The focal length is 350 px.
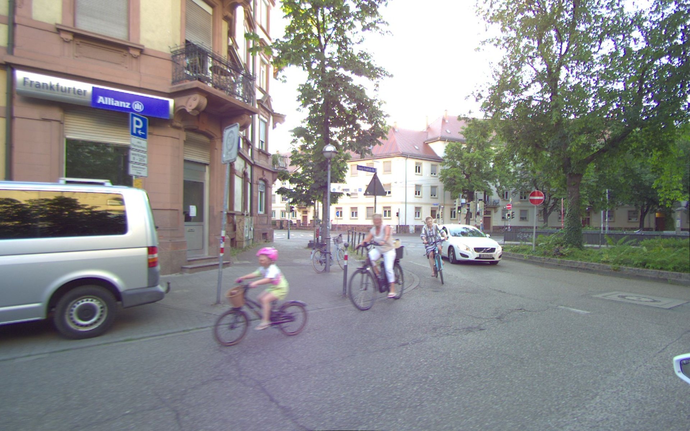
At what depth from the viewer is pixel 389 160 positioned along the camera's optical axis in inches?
1902

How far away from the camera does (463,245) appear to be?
13076 mm

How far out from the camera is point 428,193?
5089cm

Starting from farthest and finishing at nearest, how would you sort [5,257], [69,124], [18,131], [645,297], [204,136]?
1. [204,136]
2. [69,124]
3. [18,131]
4. [645,297]
5. [5,257]

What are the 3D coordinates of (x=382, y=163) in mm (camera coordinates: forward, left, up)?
(49039, -4829, 7300)

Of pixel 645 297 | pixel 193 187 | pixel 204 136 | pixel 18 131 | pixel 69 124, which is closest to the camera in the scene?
pixel 645 297

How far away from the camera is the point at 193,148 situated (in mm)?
10213

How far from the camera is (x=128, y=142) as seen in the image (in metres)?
6.64

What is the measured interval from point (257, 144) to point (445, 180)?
3075cm

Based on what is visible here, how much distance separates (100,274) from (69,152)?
455 inches

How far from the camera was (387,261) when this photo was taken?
6.91 meters

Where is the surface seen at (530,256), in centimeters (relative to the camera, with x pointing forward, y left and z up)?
(1415, -733, -150)

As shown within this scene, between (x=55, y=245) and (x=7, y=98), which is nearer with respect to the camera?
(x=55, y=245)

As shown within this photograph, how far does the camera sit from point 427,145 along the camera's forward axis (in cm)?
5295

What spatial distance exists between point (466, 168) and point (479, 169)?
237 cm

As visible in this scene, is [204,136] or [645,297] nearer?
[645,297]

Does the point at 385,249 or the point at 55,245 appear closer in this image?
the point at 55,245

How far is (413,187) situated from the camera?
49.2 m

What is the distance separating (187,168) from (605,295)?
35.2ft

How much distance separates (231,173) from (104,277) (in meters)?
12.0

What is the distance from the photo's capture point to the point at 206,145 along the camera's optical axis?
34.9 ft

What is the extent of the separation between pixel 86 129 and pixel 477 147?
48.3 m

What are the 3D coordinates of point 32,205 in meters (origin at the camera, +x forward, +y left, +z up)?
(4.27, 3.81, 0.15)
